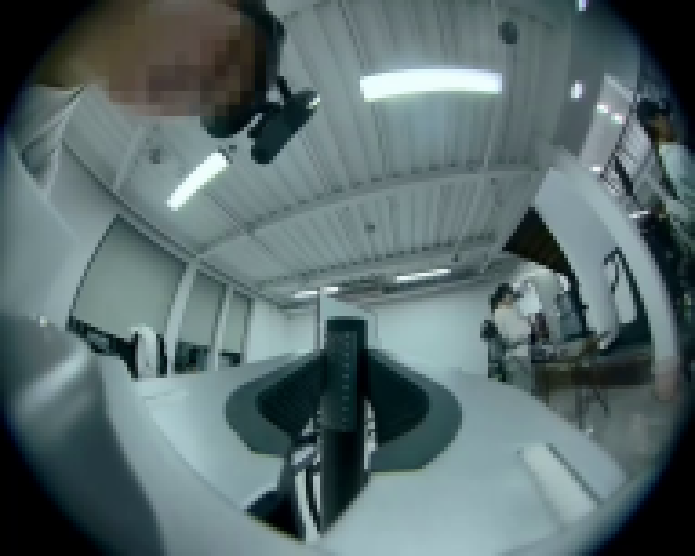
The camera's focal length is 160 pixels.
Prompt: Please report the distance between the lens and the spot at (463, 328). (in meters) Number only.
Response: 3.31

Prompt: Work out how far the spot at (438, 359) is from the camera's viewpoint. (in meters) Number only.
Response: 3.20

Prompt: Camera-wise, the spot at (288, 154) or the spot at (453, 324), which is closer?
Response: spot at (288, 154)

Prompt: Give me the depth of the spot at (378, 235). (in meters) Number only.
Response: 2.53

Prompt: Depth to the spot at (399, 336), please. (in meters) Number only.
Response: 3.74

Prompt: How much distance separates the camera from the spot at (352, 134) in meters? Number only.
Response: 1.27

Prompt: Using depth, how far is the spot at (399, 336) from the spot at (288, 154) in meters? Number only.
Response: 4.05

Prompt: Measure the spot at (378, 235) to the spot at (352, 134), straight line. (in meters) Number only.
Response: 1.51

